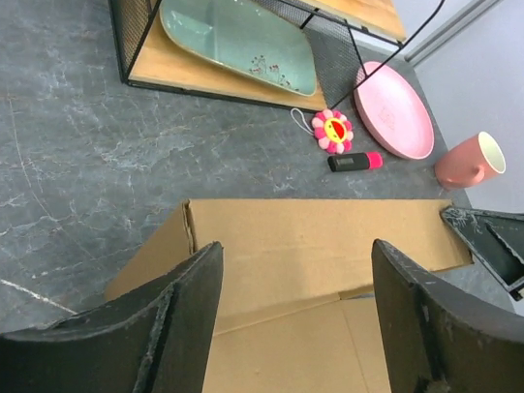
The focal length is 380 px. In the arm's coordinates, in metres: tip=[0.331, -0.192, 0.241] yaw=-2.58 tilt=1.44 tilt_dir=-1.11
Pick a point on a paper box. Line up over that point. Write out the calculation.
Paper box: pixel (296, 365)
Spot straight below the gripper: (235, 282)
Gap right in the picture ≈ 0.163 m
Gap up in the picture ≈ -0.010 m
Picture right, in the arm's axes = (cos(yaw), sin(yaw)) = (cos(-2.58), sin(-2.58)) = (-0.846, -0.533)
Picture up, in the arm's axes = (-sin(yaw), cos(yaw)) = (0.533, -0.846)
Move = gap right * picture right + gap up * picture up = 0.163 * (-0.846, -0.533) + (-0.010) * (0.533, -0.846) = (-0.143, -0.078) m
New position = tip + move = (0.331, -0.192) + (-0.143, -0.078) = (0.188, -0.270) m
Distance to move = sqrt((-0.143)^2 + (-0.078)^2) = 0.163 m
Lined up before moving (within 0.02 m)? 0.163 >= 0.02, so no
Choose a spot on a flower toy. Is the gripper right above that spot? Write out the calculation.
Flower toy: pixel (332, 132)
Spot straight below the gripper: (235, 282)
Gap right in the picture ≈ 0.208 m
Gap up in the picture ≈ 0.305 m
Picture right, in the arm's axes = (cos(yaw), sin(yaw)) = (cos(-2.58), sin(-2.58)) = (-0.846, -0.533)
Picture up, in the arm's axes = (-sin(yaw), cos(yaw)) = (0.533, -0.846)
Move = gap right * picture right + gap up * picture up = 0.208 * (-0.846, -0.533) + 0.305 * (0.533, -0.846) = (-0.013, -0.369) m
New position = tip + move = (0.331, -0.192) + (-0.013, -0.369) = (0.318, -0.561) m
Distance to move = sqrt((-0.013)^2 + (-0.369)^2) = 0.369 m
Lined up (within 0.02 m)? 0.369 >= 0.02, so no
